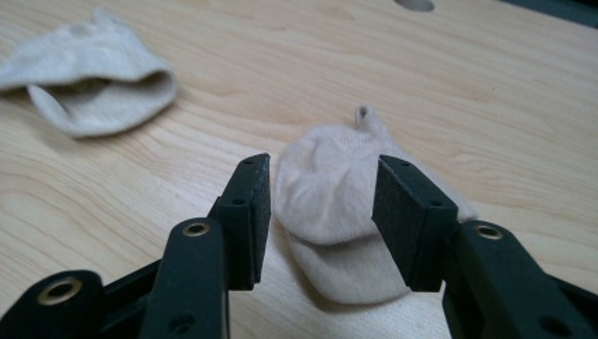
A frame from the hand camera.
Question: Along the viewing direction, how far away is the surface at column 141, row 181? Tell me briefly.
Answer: Somewhere near 0.156 meters.

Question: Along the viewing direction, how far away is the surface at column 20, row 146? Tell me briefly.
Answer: Somewhere near 0.161 meters.

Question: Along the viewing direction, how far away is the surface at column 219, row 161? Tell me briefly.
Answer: Somewhere near 0.170 meters.

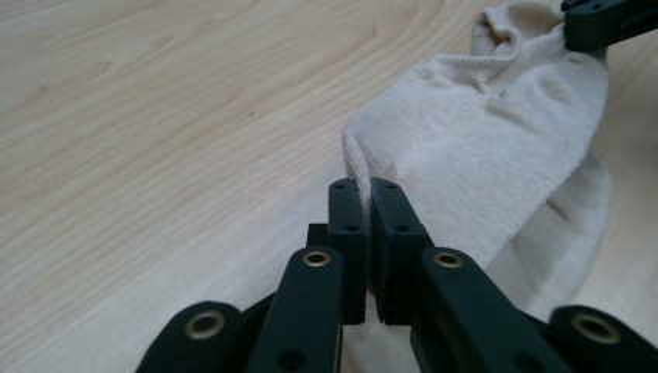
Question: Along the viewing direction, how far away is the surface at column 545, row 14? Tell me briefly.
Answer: Somewhere near 0.162 meters.

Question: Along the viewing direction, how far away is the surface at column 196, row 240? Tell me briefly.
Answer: Somewhere near 0.168 meters.

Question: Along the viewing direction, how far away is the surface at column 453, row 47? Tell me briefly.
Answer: Somewhere near 0.260 meters.

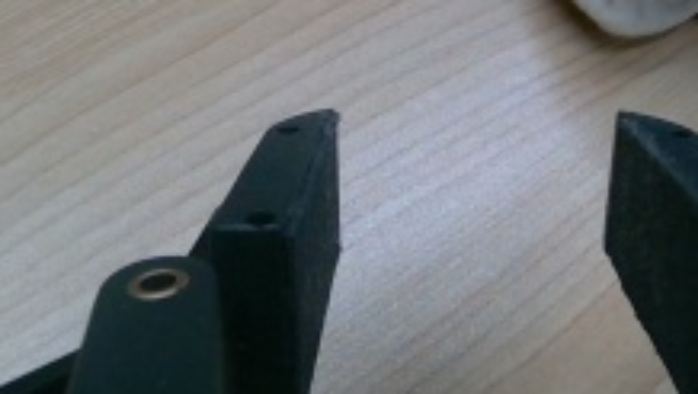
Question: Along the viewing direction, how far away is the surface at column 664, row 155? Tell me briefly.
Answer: Somewhere near 0.084 meters.

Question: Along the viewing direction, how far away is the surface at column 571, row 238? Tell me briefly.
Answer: Somewhere near 0.154 meters.

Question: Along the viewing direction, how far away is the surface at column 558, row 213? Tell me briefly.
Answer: Somewhere near 0.157 meters.

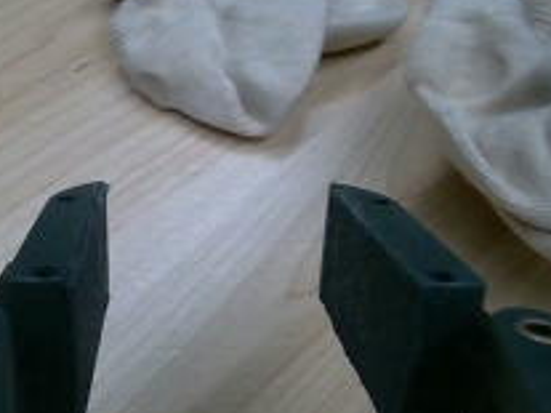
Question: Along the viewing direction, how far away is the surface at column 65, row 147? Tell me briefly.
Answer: Somewhere near 0.175 meters.

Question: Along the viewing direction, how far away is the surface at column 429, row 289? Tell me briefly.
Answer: Somewhere near 0.075 meters.

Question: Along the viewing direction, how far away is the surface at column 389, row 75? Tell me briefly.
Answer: Somewhere near 0.209 meters.

